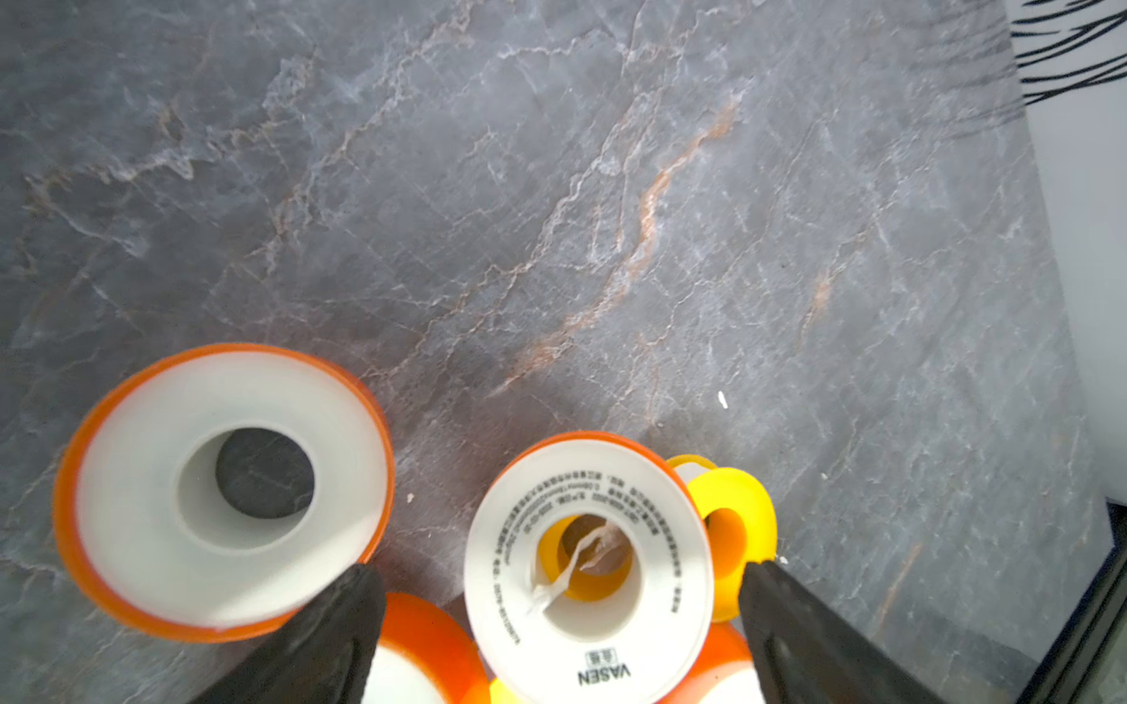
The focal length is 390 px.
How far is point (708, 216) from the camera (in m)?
0.187
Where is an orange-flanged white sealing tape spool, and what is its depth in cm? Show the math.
Pixel: (604, 646)
Edge pixels: (465, 568), (711, 568)
Size in pixels = 711 - 465 = 246 px
Actual size ≈ 6.6 cm
Depth = focal length · actual size / size in pixels = 390 · 6.6 / 246 = 10.5 cm
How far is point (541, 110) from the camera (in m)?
0.157
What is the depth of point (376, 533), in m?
0.114
